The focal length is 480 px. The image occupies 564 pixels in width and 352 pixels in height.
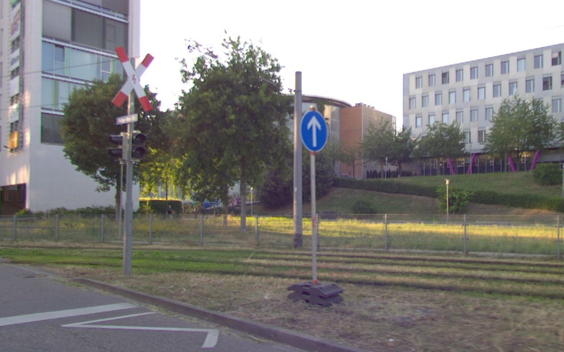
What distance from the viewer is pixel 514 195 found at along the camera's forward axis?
48.7 m

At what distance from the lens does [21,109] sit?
45.8m

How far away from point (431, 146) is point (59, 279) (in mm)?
64749

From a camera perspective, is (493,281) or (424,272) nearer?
(493,281)

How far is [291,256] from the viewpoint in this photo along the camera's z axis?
1472 cm

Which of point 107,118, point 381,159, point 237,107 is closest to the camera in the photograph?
point 237,107

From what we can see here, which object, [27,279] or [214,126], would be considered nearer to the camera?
[27,279]

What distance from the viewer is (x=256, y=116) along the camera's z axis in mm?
23601

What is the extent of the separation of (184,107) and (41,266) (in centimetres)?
1465

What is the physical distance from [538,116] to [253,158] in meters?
55.0

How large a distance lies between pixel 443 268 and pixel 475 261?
185 centimetres

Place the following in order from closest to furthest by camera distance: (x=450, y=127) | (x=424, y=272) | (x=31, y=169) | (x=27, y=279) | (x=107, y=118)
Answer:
(x=424, y=272), (x=27, y=279), (x=107, y=118), (x=31, y=169), (x=450, y=127)

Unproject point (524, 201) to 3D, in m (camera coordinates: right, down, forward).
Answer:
(25.44, 2.61, 47.67)

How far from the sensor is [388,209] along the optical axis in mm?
60446

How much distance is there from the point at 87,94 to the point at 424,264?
32.1m

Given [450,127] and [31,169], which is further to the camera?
[450,127]

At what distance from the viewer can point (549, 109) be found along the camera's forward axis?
73108 mm

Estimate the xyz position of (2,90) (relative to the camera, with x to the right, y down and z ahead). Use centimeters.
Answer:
(-2779, -827, 5176)

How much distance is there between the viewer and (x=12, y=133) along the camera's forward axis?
157 ft

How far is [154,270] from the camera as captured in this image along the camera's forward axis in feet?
38.0

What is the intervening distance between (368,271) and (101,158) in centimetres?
2855

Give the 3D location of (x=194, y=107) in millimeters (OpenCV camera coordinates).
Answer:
(-4164, -3198, 24069)

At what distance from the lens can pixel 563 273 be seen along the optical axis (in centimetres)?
949
